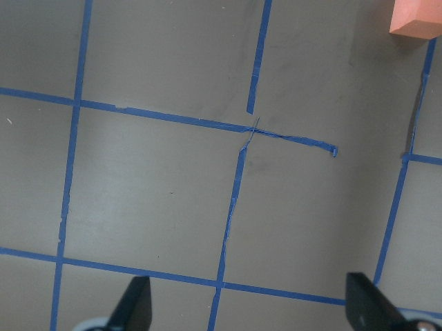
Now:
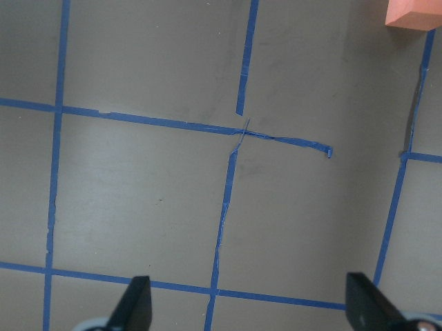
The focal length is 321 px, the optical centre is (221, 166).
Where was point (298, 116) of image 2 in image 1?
[306, 117]
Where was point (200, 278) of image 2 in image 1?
[207, 270]
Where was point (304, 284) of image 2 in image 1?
[307, 279]
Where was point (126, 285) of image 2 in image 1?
[134, 275]
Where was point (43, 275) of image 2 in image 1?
[54, 263]
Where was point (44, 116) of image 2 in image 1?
[63, 109]
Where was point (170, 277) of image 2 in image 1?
[177, 269]
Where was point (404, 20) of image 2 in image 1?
[407, 28]
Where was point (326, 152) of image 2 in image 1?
[331, 151]
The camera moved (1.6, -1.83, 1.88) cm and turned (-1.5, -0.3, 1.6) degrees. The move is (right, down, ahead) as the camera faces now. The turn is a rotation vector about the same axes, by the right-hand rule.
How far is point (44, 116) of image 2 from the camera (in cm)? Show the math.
Match in image 1: (63, 109)
Lens distortion: small
Corrected for the turn = (63, 109) rotated by (1.5, 0.3, -1.6) degrees = (63, 105)
Disparity in x = 63 - 44 = 19 px
Pixels from centre = 63 - 221 = -158 px
Depth = (focal length · move right - pixels from centre · move ahead) / disparity = (321 · 1.6 - (-158) · 1.88) / 19 = (513.6 - (-297.04)) / 19 = 810.64 / 19 = 42.7 cm
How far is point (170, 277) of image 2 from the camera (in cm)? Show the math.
Match in image 1: (177, 269)
Lens distortion: small
Corrected for the turn = (177, 269) rotated by (1.5, 0.3, -1.6) degrees = (182, 261)
Disparity in y = 261 - 277 = -16 px
Pixels from centre = 261 - 166 = 95 px
Depth = (focal length · move down - pixels from centre · move ahead) / disparity = (321 · (-1.83) - 95 · 1.88) / (-16) = (-587.43 - 178.6) / (-16) = -766.03 / (-16) = 47.9 cm
